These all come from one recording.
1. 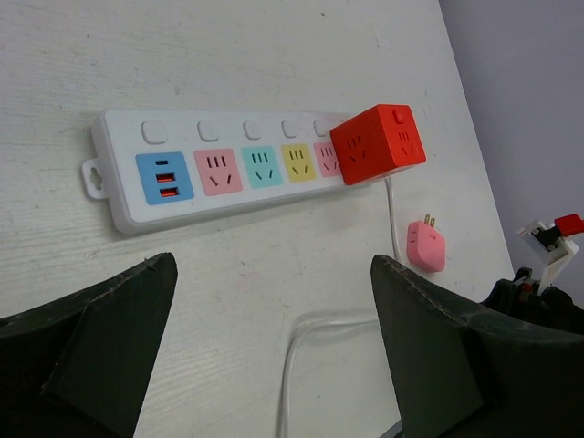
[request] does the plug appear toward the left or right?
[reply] right
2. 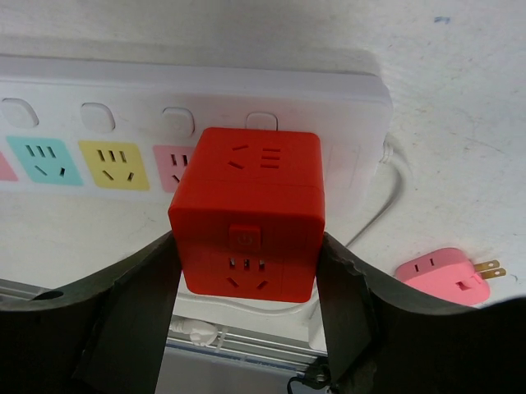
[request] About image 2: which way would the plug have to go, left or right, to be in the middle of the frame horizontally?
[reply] left
